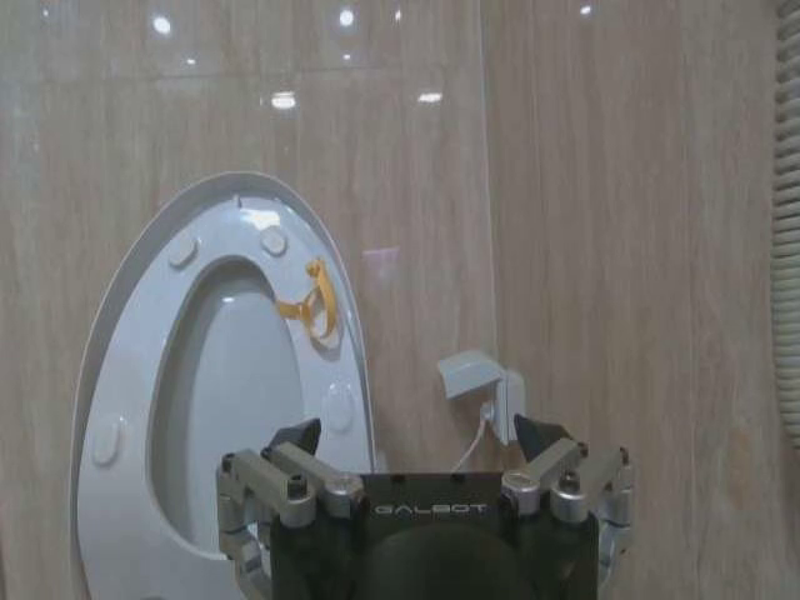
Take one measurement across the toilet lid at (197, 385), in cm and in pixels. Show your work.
Actual span ≈ 36.5 cm
Edges: (79, 387), (366, 384)
Span in the image = √((366 - 79)² + (387 - 384)²) = 287 px
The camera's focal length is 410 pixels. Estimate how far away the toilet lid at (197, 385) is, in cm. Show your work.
Distance = focal length · actual span / span in the image = 410 · 36.5 / 287 = 52.1 cm
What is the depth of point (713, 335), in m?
0.34
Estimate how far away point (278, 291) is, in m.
0.55
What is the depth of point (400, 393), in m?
0.88
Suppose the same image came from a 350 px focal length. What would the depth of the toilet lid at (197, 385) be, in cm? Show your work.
Distance = focal length · actual span / span in the image = 350 · 36.5 / 287 = 44.5 cm
